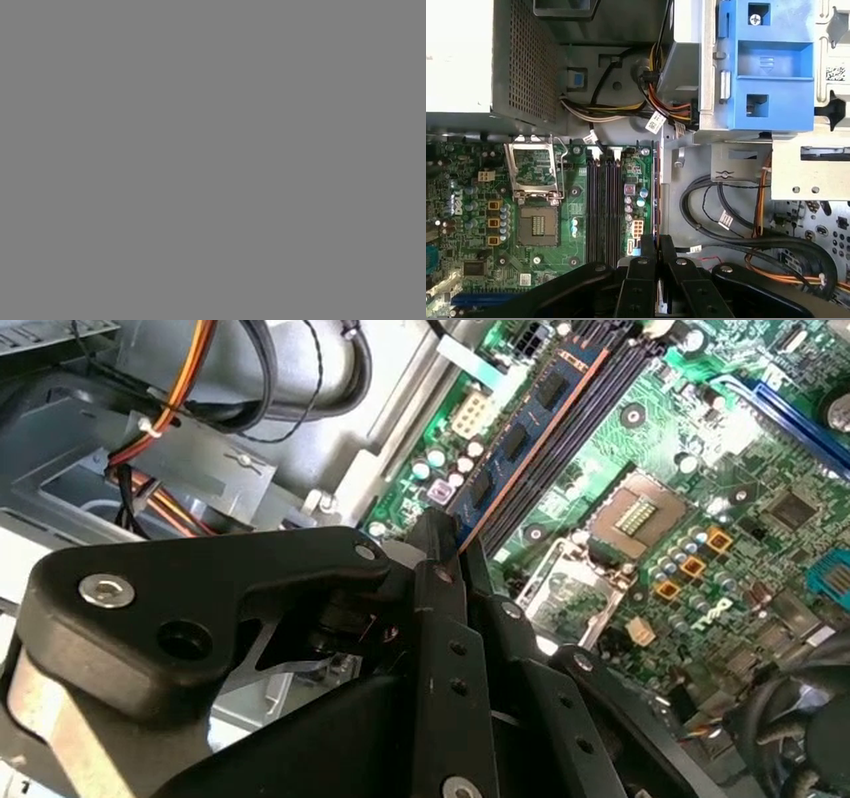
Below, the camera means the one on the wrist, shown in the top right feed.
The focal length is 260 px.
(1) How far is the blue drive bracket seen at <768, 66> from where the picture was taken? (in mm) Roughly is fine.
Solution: 128 mm.
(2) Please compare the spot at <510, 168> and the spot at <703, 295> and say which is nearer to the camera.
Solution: The spot at <703, 295>.
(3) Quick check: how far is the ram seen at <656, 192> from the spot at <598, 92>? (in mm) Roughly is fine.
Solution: 124 mm.
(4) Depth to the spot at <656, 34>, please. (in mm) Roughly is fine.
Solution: 246 mm.
